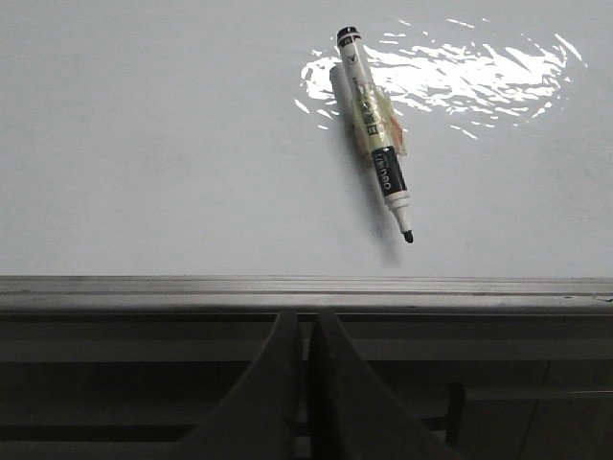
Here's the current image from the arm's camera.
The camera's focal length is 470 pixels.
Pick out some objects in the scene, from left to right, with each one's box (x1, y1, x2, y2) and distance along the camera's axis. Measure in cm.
1. white black marker: [337, 27, 413, 242], 28.0 cm
2. clear plastic tape: [352, 84, 407, 164], 27.9 cm

